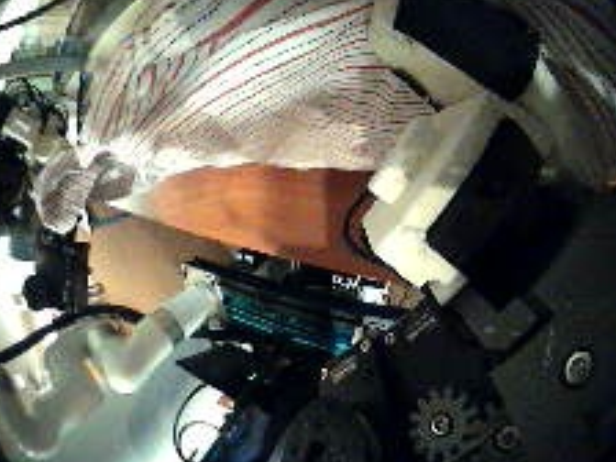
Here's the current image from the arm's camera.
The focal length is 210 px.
Prompt: the depth at the point at <347, 182> in cm? Roughly is fine.
Response: Roughly 25cm from the viewpoint.

Prompt: I'm checking: the point at <386, 312> further than 15cm from the camera?
Response: Yes.

Prompt: Please report the distance between the lens and the point at <284, 155>. Give it in cm. Roughly is fine.
Response: It's 25cm away.

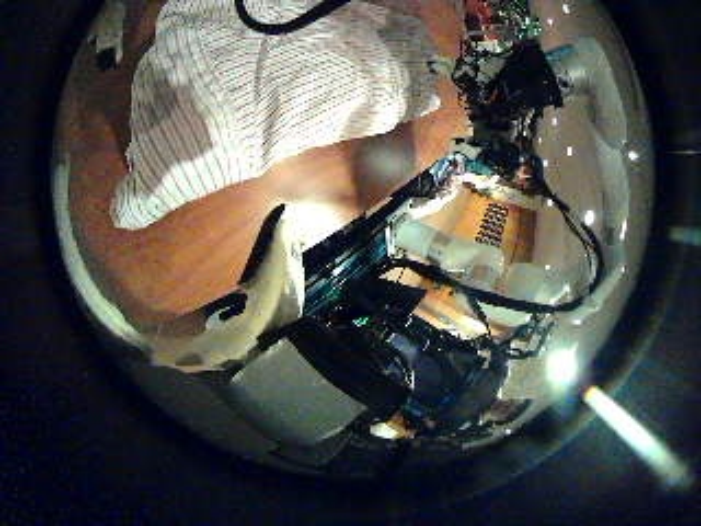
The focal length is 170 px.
Prompt: the depth at the point at <454, 307> in cm? Roughly is fine.
Response: Roughly 305cm from the viewpoint.

Prompt: I'm checking: the point at <408, 174> further than 82cm from the camera?
Response: No.

Prompt: Please report the distance between the lens and the point at <299, 31>. Give it in cm. Roughly is fine.
Response: It's 11cm away.

